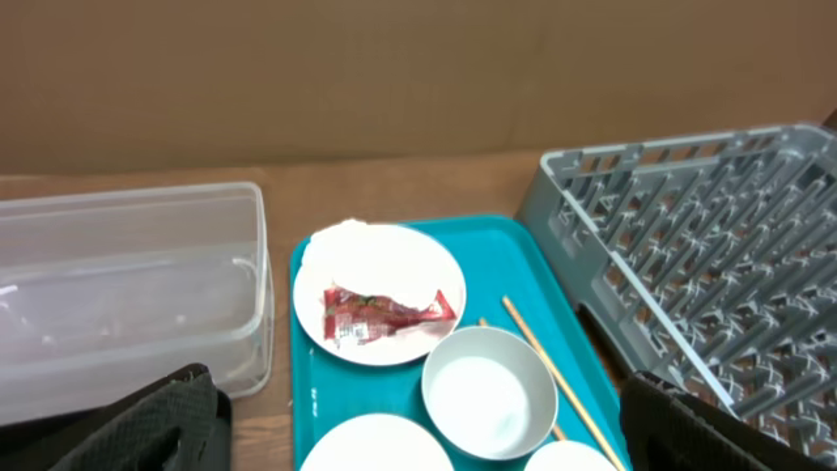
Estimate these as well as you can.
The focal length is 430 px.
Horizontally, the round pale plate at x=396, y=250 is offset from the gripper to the left.
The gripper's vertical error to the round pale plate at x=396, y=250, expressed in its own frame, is 16 cm down.
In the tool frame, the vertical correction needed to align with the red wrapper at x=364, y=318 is 20 cm down.
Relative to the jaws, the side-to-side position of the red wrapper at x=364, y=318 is 6 cm to the left.
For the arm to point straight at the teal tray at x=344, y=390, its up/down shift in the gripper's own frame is 24 cm down.
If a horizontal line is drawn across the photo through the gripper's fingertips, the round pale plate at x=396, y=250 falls above it.
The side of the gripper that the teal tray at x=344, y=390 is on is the left.
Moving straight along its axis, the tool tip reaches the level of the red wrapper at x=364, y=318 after 29 cm.
